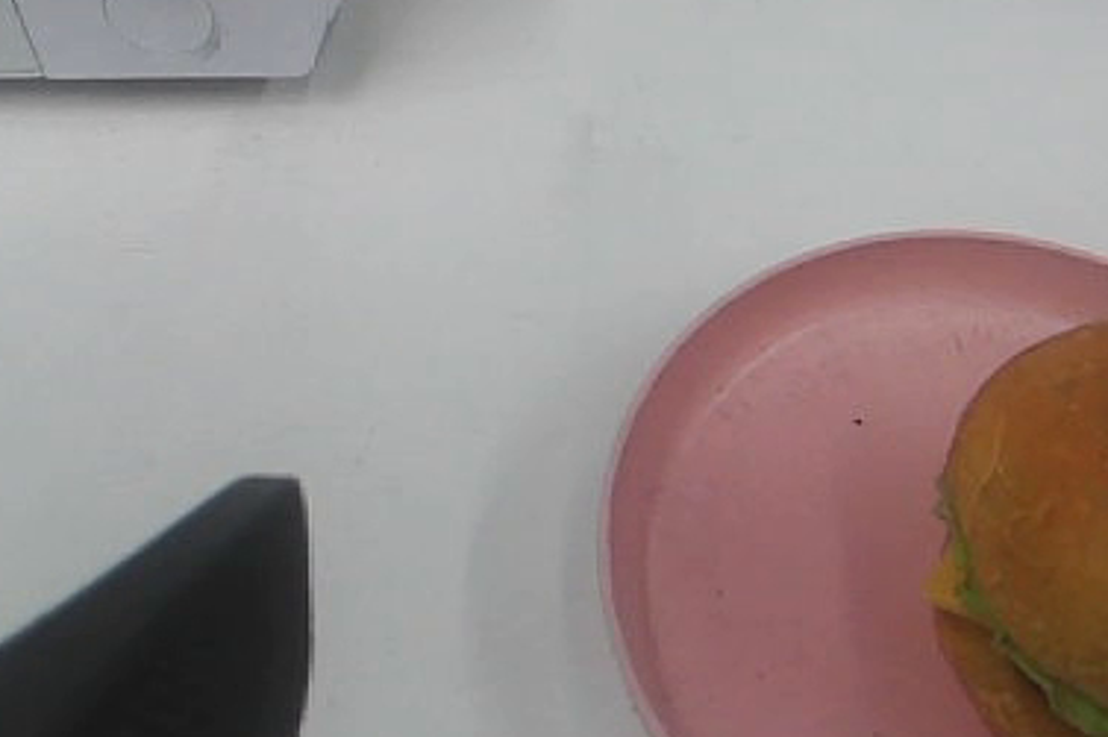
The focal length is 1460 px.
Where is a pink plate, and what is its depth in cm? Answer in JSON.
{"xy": [771, 527], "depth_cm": 40.2}
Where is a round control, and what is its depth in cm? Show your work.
Location: (157, 10)
Edge pixels: (104, 13), (213, 13)
Size in the image = 213 - 104 = 109 px
Actual size: about 3.5 cm
Distance from the camera = focal length * actual size / size in the image = 1460 * 3.5 / 109 = 46.9 cm
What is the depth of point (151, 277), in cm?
47.4
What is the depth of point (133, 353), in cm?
45.2
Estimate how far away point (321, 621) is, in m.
0.39
